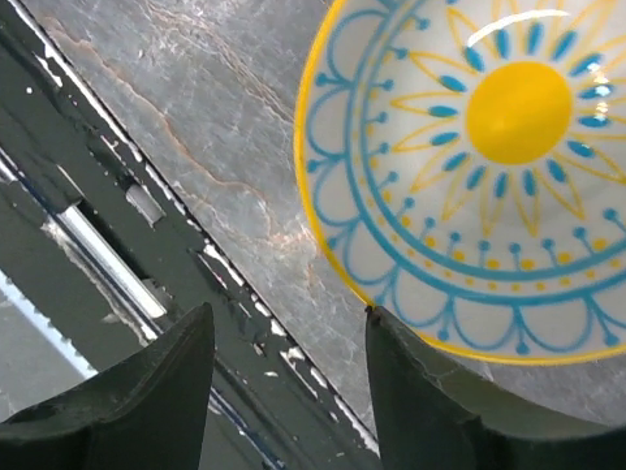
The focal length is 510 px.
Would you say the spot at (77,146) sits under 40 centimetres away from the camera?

yep

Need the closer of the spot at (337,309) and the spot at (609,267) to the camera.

the spot at (609,267)

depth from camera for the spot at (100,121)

around 22 centimetres

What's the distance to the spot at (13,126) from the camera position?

around 23 centimetres

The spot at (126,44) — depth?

around 21 centimetres

